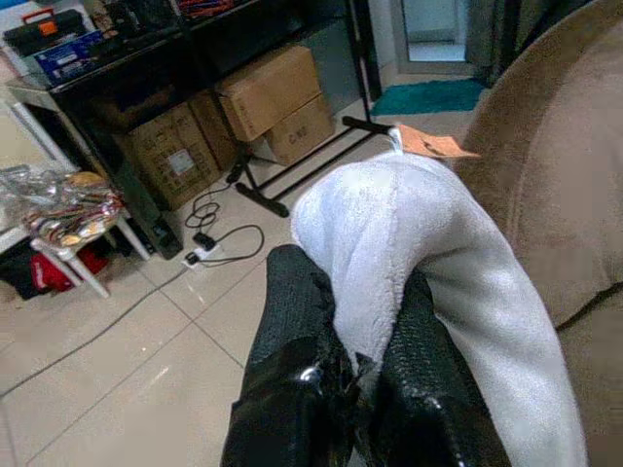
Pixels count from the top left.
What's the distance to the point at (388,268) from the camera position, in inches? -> 2.4 inches
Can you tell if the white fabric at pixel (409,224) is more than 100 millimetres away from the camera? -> No
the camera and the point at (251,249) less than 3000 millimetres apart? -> Yes
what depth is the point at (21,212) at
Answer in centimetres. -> 125.2 centimetres
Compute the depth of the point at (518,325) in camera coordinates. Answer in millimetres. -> 91 millimetres
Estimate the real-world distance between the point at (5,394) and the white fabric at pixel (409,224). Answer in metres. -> 1.540 metres
